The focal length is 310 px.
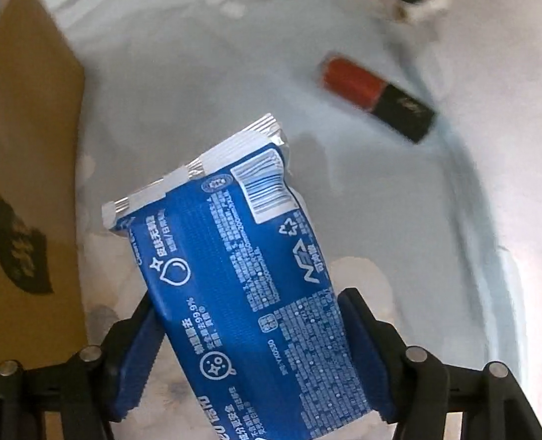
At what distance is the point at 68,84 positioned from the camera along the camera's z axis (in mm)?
154

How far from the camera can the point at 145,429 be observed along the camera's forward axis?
0.128m

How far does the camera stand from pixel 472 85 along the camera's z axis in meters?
0.178

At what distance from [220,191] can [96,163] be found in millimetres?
112

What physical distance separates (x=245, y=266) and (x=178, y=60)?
0.161m

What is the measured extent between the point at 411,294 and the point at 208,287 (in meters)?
0.114

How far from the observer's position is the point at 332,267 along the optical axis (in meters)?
0.154

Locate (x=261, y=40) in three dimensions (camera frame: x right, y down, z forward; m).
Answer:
(-0.005, -0.126, 0.188)

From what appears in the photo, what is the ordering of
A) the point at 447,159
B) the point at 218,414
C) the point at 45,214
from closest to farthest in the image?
the point at 218,414 → the point at 45,214 → the point at 447,159

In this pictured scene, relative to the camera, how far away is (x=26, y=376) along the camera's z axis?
5.9cm

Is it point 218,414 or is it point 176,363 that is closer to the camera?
point 218,414

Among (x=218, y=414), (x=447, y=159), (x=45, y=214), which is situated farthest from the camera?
(x=447, y=159)

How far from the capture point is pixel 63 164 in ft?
0.480

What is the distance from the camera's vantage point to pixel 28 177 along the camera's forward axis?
11.2 centimetres

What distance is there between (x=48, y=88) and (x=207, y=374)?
172 millimetres

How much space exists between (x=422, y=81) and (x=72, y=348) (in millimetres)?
270

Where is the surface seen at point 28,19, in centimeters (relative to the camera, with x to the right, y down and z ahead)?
(-12.9, -10.9, 9.8)

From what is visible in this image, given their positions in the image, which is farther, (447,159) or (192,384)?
(447,159)

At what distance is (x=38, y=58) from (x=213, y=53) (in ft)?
0.382

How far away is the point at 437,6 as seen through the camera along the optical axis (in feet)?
0.433

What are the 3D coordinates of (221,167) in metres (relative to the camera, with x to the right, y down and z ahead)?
(-0.017, -0.018, 0.102)

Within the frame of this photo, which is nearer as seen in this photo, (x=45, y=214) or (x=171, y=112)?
(x=45, y=214)

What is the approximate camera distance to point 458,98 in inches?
6.90
